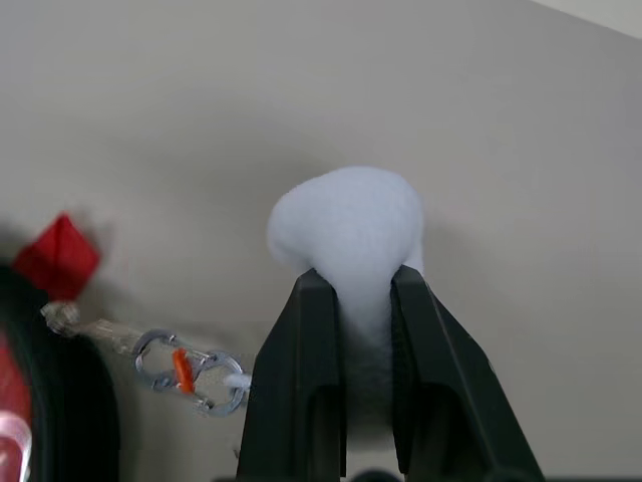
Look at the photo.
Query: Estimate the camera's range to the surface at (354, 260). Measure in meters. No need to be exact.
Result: 0.07 m, roughly.
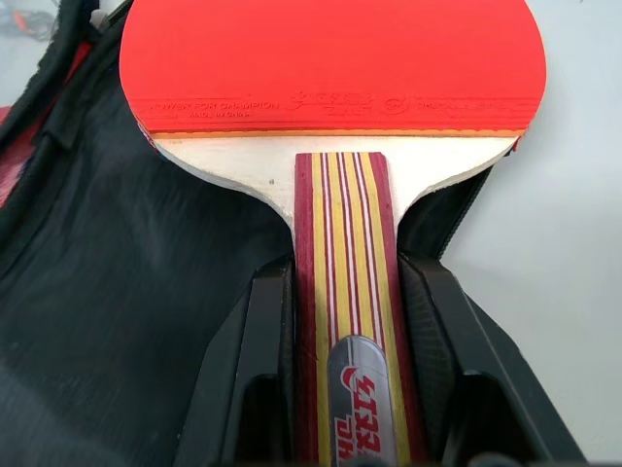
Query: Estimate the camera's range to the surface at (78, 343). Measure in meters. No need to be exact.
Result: 0.12 m, roughly.
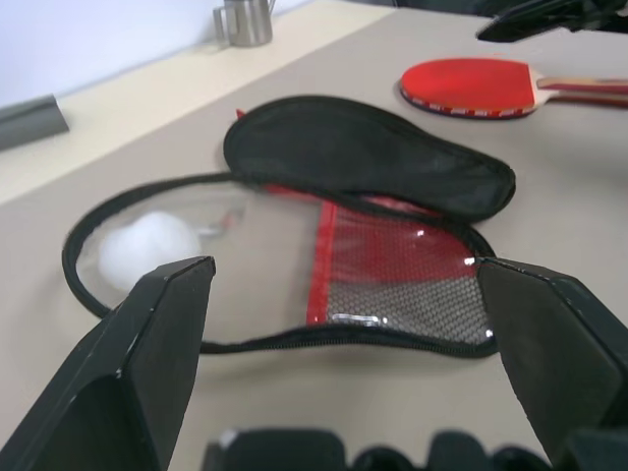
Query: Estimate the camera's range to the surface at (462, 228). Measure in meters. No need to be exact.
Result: 0.30 m, roughly.
